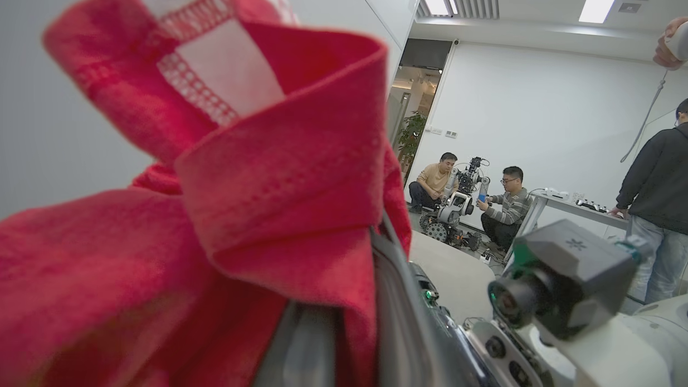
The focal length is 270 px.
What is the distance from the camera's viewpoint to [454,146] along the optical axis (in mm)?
3992

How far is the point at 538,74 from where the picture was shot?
11.463ft

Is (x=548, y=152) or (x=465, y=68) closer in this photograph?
(x=548, y=152)

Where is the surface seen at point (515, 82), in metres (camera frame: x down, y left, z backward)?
(-1.529, -2.356, -3.624)

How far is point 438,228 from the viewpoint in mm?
2545

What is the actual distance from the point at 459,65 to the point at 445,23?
0.65 m

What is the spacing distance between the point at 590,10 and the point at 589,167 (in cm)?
176.1

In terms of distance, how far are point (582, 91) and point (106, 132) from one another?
4.57 metres

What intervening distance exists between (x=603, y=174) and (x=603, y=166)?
0.334ft

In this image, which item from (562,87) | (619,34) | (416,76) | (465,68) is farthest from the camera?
(416,76)

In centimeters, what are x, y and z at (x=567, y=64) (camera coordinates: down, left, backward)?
(-166.7, -288.1, -333.3)

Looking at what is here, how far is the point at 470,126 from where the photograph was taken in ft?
12.77

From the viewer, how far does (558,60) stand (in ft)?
11.10

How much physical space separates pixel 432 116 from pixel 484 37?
1.25 metres

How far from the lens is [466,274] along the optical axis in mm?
942

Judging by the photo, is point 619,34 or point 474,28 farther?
point 474,28

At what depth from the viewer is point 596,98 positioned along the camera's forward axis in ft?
10.47

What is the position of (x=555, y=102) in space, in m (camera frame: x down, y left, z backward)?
(-1.177, -2.738, -3.399)

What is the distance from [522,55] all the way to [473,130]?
3.873 ft

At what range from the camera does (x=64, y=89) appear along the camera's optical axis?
46.0cm

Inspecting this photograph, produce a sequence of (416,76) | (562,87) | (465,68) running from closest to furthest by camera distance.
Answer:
(562,87)
(465,68)
(416,76)

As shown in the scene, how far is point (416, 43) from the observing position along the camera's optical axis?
441.4cm
